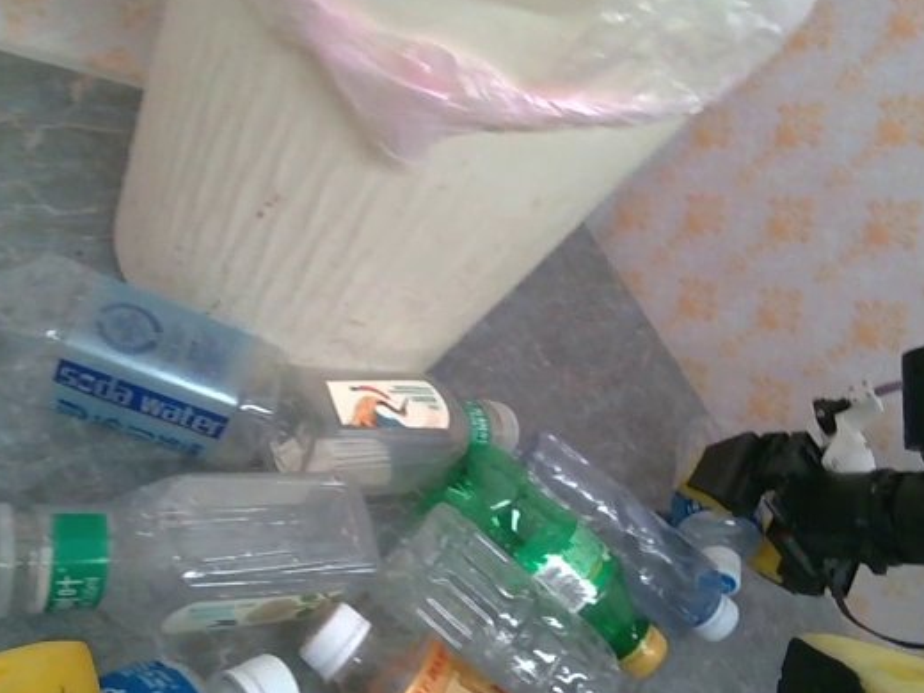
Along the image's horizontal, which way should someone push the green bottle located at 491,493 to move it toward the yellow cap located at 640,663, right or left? Right.
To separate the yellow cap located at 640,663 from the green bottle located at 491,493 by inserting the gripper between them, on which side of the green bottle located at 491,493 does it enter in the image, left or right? Right.
